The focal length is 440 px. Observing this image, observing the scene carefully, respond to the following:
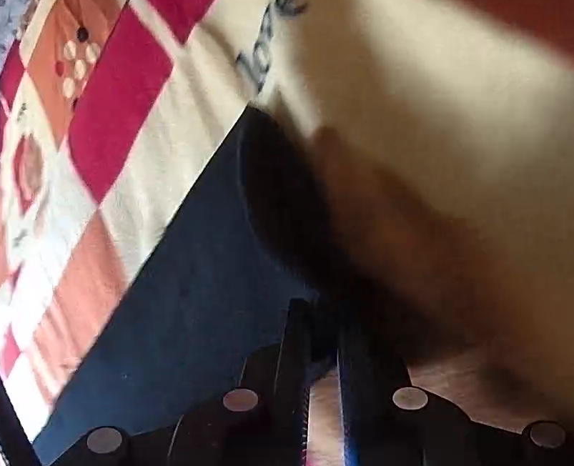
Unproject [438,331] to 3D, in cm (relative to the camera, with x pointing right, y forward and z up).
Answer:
(3.8, 10.5, -2.5)

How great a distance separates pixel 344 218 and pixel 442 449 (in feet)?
0.273

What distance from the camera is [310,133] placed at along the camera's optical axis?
0.153 meters

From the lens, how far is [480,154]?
10.1 cm

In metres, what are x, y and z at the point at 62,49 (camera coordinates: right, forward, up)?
(-0.415, 0.677, 0.322)

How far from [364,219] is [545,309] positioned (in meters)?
0.060

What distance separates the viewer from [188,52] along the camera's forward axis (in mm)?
227

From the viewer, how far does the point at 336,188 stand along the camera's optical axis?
0.139m

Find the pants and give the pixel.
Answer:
(201, 287)

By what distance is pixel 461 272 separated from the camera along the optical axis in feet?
0.325

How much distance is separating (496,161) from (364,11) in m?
0.081

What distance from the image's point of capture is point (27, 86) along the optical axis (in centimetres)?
76.0

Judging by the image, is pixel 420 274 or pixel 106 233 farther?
pixel 106 233

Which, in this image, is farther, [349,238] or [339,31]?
[339,31]

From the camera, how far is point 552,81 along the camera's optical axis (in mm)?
87

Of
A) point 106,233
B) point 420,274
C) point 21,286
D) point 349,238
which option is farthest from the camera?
point 21,286

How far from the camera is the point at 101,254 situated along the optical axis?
0.992 ft

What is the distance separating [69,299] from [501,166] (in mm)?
347
